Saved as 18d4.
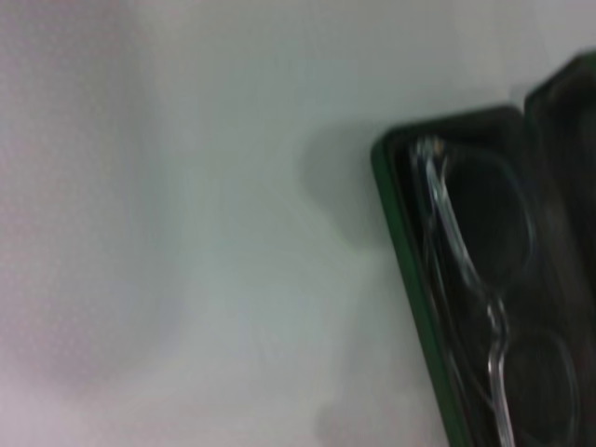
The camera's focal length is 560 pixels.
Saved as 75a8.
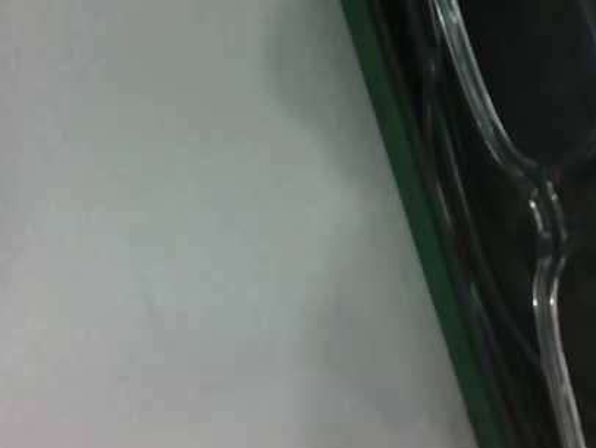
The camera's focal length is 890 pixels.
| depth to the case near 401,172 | 8 inches |
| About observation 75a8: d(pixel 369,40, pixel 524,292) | 3 inches |
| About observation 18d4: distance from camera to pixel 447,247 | 9 inches |
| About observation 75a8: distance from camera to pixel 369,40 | 8 inches |
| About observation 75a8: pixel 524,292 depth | 8 inches |
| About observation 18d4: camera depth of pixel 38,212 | 8 inches |
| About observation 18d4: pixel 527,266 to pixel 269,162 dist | 4 inches |
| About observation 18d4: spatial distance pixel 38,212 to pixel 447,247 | 6 inches |
